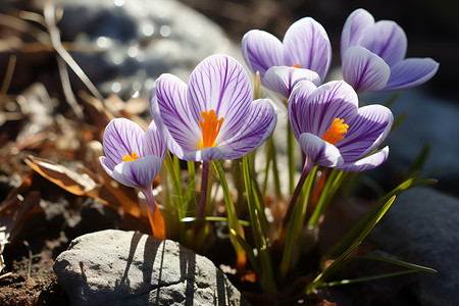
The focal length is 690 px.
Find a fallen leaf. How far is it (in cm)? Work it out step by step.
Pixel: (61, 175)
Endpoints: (26, 159), (93, 189)
Size in the image = sqrt((93 - 26)^2 + (189 - 159)^2) = 73 px
True size ≈ 3.4 cm
Distance = focal length * true size / size in the image = 690 * 3.4 / 73 = 32.1 cm
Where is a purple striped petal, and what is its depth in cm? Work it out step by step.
Pixel: (220, 92)
Endpoints: (209, 56), (233, 133)
Size in the image = sqrt((233 - 209)^2 + (133 - 56)^2) = 81 px
True size ≈ 3.1 cm
Distance = focal length * true size / size in the image = 690 * 3.1 / 81 = 26.4 cm
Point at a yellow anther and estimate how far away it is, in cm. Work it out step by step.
Pixel: (209, 129)
Endpoints: (206, 147), (212, 109)
Size in the image = sqrt((212 - 206)^2 + (147 - 109)^2) = 38 px
True size ≈ 1.5 cm
Distance = focal length * true size / size in the image = 690 * 1.5 / 38 = 27.2 cm
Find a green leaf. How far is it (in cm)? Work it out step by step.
Pixel: (365, 278)
Endpoints: (316, 287), (418, 270)
Size in the image = sqrt((418 - 316)^2 + (287 - 270)^2) = 103 px
True size ≈ 4.4 cm
Distance = focal length * true size / size in the image = 690 * 4.4 / 103 = 29.5 cm
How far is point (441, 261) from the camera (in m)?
0.323
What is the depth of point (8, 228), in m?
0.306
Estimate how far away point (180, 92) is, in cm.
26.5
